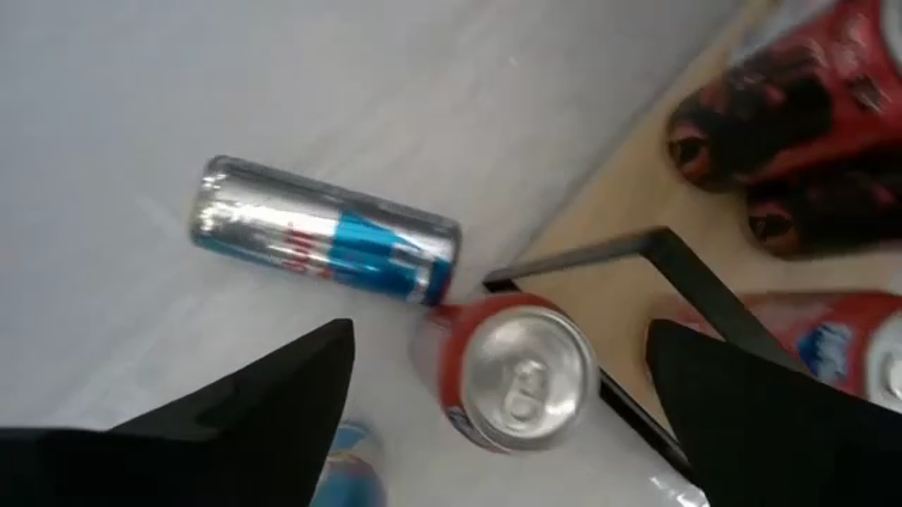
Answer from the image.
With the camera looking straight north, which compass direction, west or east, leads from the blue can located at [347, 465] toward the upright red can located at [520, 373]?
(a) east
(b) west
(a)
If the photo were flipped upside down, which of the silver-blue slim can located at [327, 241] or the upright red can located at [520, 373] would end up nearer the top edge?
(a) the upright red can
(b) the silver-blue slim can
(a)
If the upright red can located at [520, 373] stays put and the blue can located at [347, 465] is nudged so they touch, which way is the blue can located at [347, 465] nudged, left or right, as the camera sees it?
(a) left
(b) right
(b)
